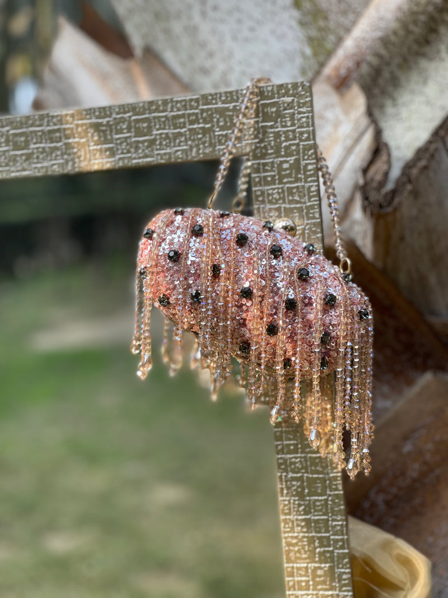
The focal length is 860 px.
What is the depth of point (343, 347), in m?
0.62
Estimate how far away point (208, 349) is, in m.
0.64
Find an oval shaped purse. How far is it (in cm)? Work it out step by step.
Position in the image: (262, 313)
Edges: (170, 212), (370, 439)
Size in the image = √((370 - 170)² + (439 - 212)²) = 303 px
Actual size ≈ 22.0 cm
Depth = focal length × actual size / size in the image = 860 × 22.0 / 303 = 62.4 cm
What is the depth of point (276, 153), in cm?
68.1
